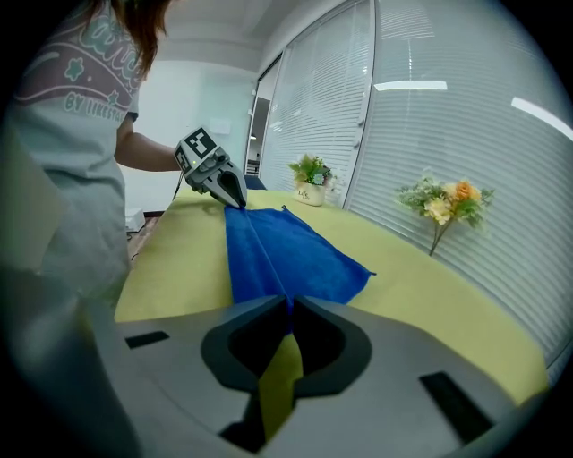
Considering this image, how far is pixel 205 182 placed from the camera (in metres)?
0.26

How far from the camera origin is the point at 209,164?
0.25 meters

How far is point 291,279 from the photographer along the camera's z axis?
0.14 m

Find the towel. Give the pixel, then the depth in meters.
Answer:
(269, 247), 0.188 meters

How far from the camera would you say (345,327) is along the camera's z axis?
59 millimetres

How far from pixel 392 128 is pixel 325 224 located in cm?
44.1

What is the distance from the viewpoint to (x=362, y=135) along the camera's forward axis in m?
0.44

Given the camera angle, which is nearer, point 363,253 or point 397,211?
point 363,253

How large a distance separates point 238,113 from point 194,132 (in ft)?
7.04

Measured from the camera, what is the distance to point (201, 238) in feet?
0.62

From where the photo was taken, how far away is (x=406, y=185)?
0.35 meters

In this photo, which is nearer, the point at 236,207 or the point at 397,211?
the point at 236,207

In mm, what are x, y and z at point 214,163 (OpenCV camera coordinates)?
(-167, -146, 260)

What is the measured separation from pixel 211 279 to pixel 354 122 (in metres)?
0.71

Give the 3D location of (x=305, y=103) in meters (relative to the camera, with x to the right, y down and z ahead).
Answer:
(0.103, -0.818, 0.690)

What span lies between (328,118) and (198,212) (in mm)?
735

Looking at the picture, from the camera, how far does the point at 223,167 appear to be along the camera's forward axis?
0.933 feet

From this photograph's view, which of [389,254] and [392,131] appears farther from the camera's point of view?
[392,131]
